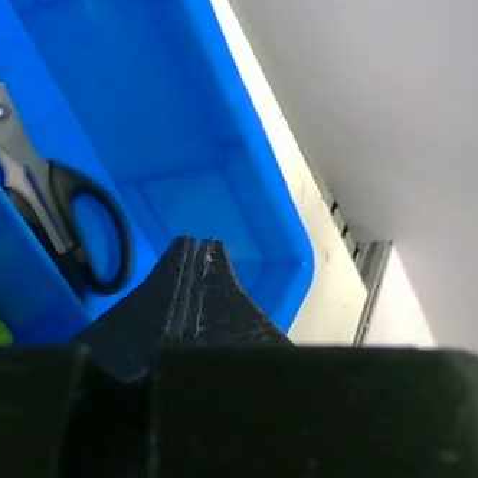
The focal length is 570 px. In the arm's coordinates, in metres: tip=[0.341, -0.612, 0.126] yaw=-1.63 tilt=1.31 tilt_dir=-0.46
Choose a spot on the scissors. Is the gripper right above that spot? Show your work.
Scissors: pixel (43, 187)
Spot straight below the gripper: (6, 262)
Error right in the image ≈ 0.016 m
Error up in the image ≈ 0.030 m
Image right, in the arm's axes = (cos(yaw), sin(yaw)) = (cos(-1.63), sin(-1.63)) = (-0.059, -0.998)
Image up, in the arm's axes = (-sin(yaw), cos(yaw)) = (0.998, -0.059)
Move = error right · image right + error up · image up = 0.016 · (-0.059, -0.998) + 0.030 · (0.998, -0.059) = (0.029, -0.018) m
Target = tip + move = (0.341, -0.612) + (0.029, -0.018) = (0.370, -0.630) m
Distance to move = √(0.029² + (-0.018)²) = 0.034 m
Lined up (within 0.02 m)? 0.034 ≥ 0.02, so no
